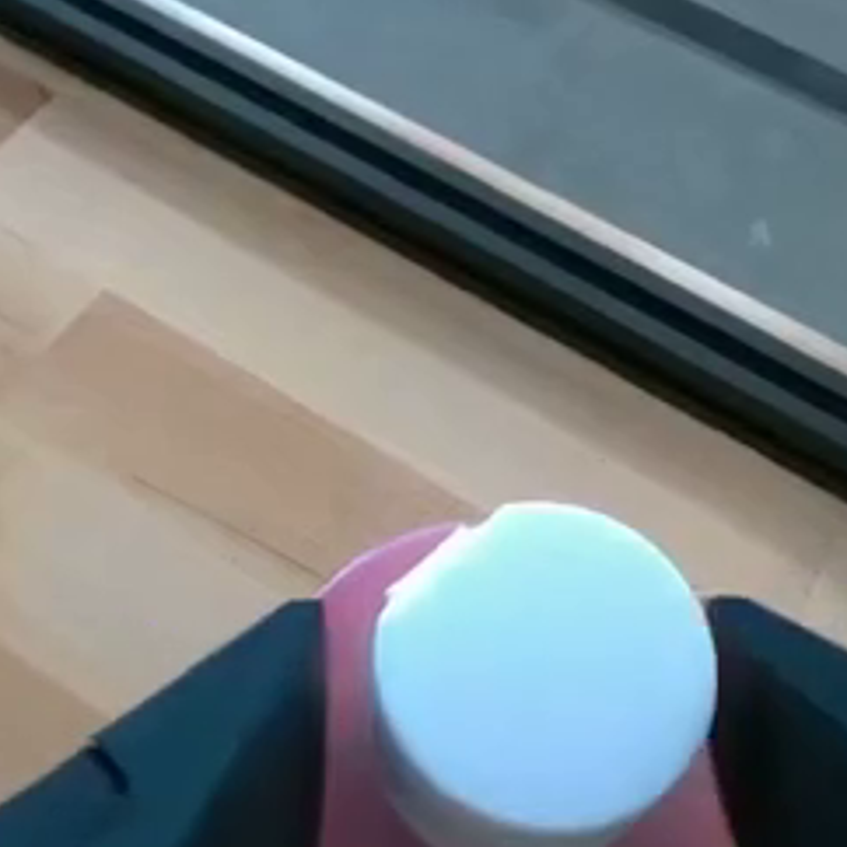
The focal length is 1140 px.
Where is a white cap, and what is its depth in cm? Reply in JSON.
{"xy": [544, 631], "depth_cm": 8.9}
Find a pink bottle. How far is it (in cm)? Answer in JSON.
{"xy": [526, 845], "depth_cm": 8.6}
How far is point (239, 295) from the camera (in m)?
0.30
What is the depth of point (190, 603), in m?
0.26
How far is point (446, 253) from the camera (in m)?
0.30
